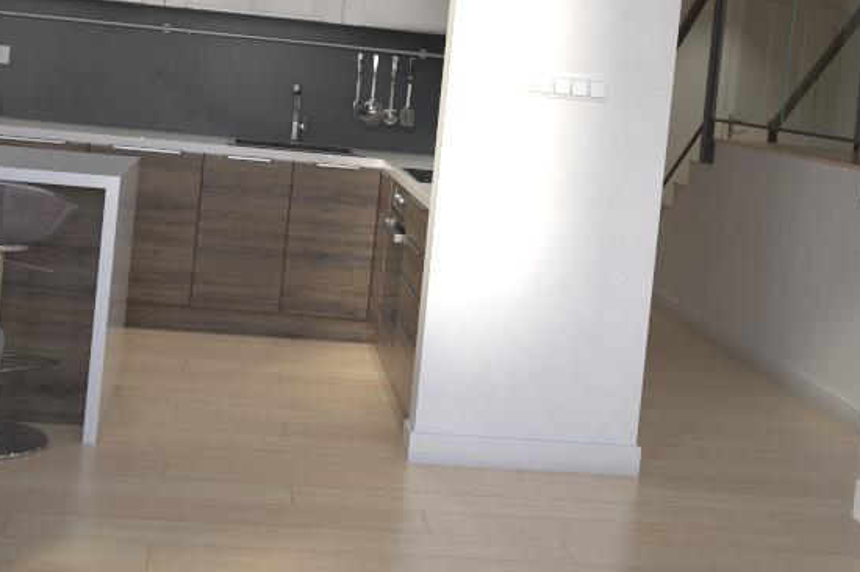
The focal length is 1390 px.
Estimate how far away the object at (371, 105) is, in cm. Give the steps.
Edges: (375, 52), (375, 127)
Actual size ≈ 36.9 cm
Size in the image = 127 - 52 = 75 px
Depth = focal length · actual size / size in the image = 1390 · 36.9 / 75 = 683.9 cm
